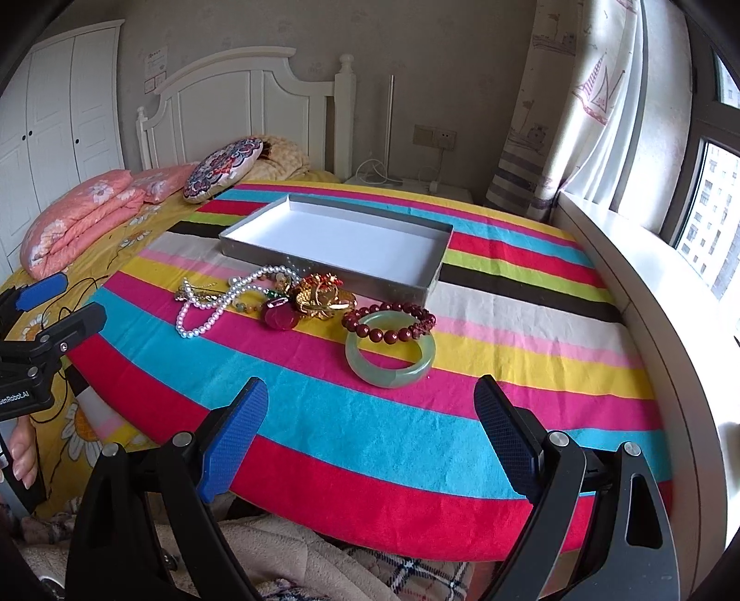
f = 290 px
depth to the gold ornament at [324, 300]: 27.1 centimetres
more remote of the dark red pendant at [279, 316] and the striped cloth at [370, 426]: the dark red pendant
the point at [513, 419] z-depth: 7.8 centimetres
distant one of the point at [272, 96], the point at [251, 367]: the point at [272, 96]
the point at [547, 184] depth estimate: 54.2 centimetres
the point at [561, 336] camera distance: 27.5 centimetres
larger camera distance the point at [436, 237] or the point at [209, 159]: the point at [209, 159]
